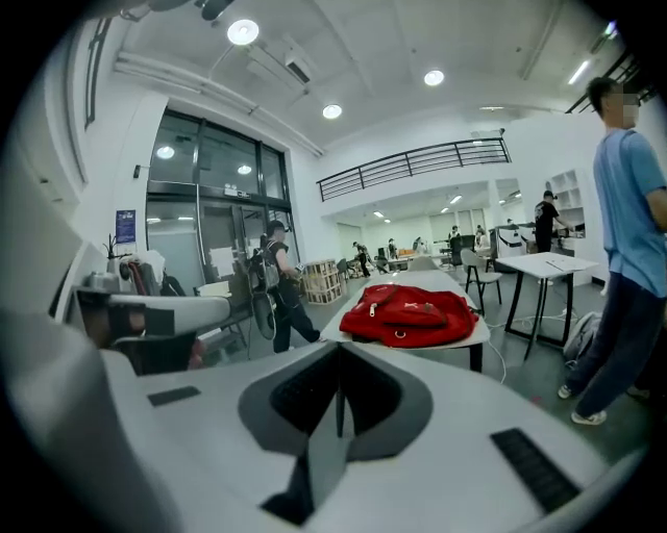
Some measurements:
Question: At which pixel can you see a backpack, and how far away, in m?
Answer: column 409, row 313, 0.49 meters

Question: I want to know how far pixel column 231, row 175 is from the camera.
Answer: Roughly 2.94 meters from the viewpoint.

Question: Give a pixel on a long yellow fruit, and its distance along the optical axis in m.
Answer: The camera can't see the long yellow fruit from here.

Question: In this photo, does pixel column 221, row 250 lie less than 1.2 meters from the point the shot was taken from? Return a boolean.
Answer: False

